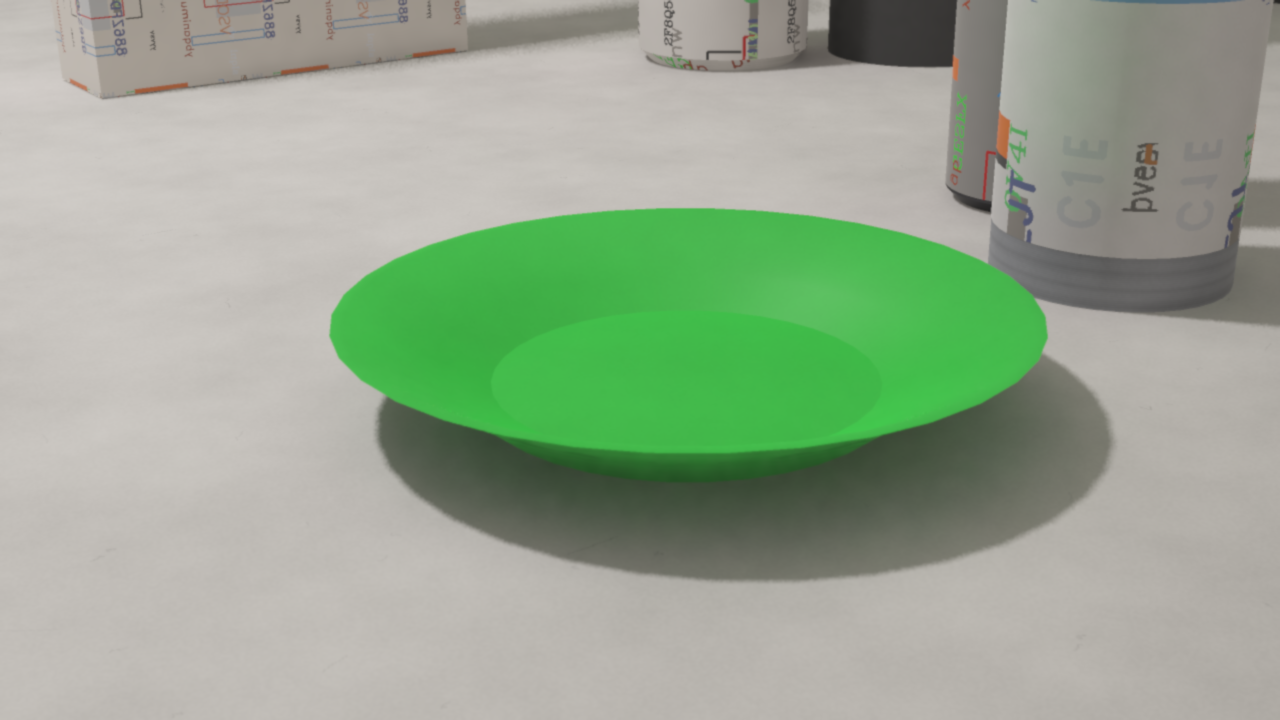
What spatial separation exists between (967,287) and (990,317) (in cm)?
1.9

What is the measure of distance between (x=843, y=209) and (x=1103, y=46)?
13.0 cm

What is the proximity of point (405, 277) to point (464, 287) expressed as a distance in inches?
0.64

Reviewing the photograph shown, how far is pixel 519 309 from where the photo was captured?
39.4 centimetres

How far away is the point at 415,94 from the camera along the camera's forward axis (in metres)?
0.68

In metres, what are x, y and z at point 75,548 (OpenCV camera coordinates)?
(-0.107, 0.036, 0.295)

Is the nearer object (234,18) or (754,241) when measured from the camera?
(754,241)

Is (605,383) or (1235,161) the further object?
(1235,161)

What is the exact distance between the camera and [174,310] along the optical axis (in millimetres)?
420

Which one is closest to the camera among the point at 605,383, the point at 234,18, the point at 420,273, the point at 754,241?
the point at 605,383

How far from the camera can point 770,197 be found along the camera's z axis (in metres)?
0.52

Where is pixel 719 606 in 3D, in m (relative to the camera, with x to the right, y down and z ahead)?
(0.014, 0.043, 0.273)

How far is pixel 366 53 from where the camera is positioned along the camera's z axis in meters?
0.74

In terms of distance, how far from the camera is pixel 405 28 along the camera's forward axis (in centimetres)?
75.2

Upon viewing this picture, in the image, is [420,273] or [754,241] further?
[754,241]

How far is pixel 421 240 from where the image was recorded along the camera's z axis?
478 millimetres

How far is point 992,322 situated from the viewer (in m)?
0.36

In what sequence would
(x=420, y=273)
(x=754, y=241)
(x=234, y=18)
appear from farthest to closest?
(x=234, y=18)
(x=754, y=241)
(x=420, y=273)

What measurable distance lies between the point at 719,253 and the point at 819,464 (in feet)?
0.35

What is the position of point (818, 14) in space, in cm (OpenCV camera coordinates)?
(10.1, -19.5, 87.7)

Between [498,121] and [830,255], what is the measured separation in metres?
0.26

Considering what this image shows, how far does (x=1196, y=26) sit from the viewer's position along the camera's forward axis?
1.264 feet

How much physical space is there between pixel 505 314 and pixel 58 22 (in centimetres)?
41.1
